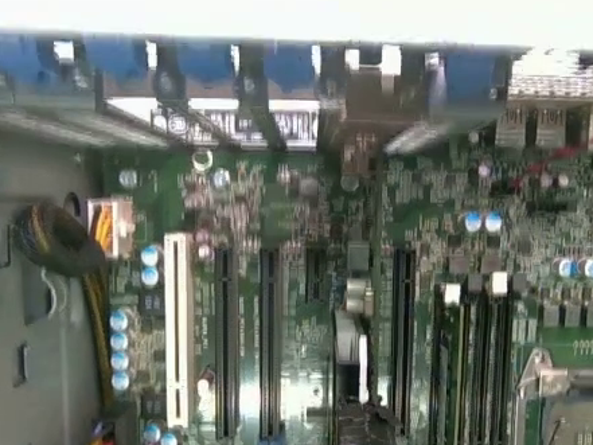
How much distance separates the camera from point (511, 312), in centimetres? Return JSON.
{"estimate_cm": 24}

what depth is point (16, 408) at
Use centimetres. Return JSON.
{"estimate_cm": 19}

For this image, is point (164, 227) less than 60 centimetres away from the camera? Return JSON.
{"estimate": true}

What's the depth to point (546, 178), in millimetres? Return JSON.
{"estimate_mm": 228}

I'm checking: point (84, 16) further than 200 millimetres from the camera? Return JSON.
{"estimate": false}

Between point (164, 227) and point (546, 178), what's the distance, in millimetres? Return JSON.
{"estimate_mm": 173}

